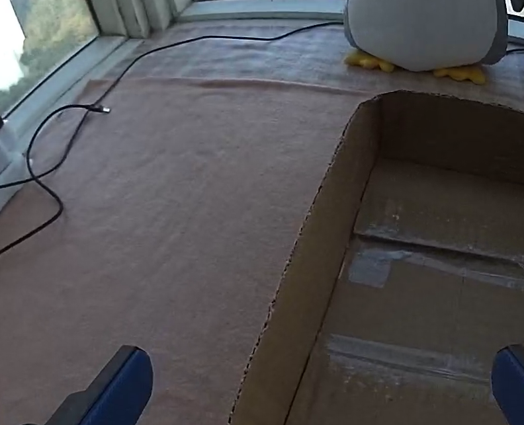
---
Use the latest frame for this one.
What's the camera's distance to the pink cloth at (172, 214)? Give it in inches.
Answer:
approx. 12.6 inches
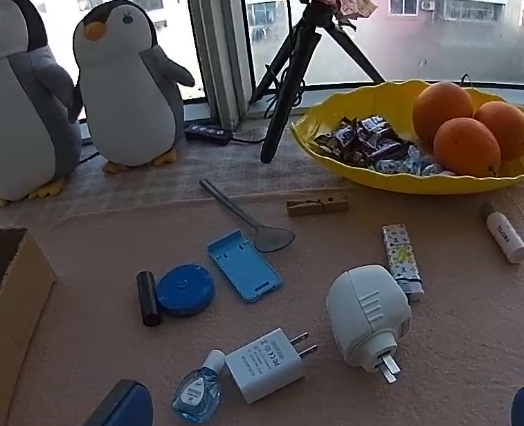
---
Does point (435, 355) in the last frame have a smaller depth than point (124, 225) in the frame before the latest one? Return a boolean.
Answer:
true
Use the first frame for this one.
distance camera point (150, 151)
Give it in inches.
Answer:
approx. 15.1 inches
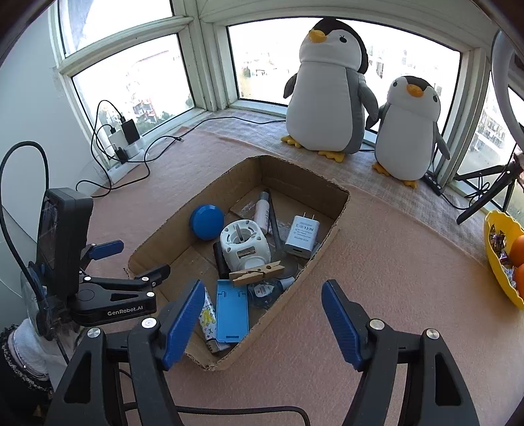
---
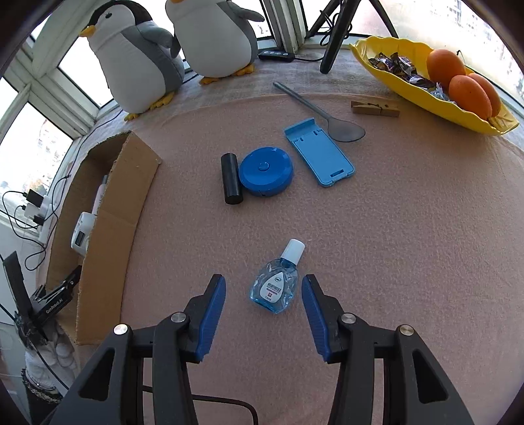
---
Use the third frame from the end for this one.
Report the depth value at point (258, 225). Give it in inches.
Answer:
approx. 16.2 inches
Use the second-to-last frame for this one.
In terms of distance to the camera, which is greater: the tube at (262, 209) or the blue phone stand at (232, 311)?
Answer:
the tube
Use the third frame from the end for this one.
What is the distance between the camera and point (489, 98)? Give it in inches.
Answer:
approx. 18.8 inches
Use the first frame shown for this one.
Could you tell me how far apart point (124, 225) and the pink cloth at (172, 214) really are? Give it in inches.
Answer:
approx. 1.7 inches
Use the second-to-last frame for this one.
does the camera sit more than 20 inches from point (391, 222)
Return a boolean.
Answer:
false
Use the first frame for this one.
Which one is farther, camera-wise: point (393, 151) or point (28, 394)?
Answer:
point (393, 151)
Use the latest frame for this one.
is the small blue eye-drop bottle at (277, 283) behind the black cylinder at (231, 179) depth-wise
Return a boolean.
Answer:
false
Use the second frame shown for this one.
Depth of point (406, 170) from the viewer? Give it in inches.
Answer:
approx. 15.9 inches
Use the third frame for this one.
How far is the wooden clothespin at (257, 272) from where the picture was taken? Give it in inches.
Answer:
approx. 8.4 inches
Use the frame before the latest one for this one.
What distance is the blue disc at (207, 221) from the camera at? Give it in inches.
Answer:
approx. 11.0 inches
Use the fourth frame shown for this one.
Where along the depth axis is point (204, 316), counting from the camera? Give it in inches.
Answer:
approx. 3.1 inches
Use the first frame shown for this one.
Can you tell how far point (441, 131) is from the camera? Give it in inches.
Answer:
approx. 10.8 inches
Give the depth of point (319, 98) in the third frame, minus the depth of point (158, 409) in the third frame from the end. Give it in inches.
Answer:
2.5 inches
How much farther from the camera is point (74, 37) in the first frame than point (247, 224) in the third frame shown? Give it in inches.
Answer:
11.2 inches
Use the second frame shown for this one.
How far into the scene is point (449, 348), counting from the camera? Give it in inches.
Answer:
approx. 11.2 inches
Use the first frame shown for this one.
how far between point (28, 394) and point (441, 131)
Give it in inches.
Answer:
approx. 14.0 inches
